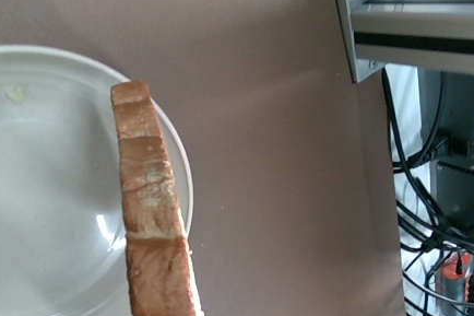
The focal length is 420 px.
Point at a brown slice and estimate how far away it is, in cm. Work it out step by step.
Location: (165, 305)
Edges: (126, 242), (183, 232)
Size in pixels = √((183 - 126)² + (242 - 232)²) = 58 px
Real size ≈ 1.6 cm
Depth = focal length × real size / size in pixels = 420 × 1.6 / 58 = 11.6 cm
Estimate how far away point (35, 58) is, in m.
0.21
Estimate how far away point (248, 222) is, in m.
0.36
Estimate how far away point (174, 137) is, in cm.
26.2
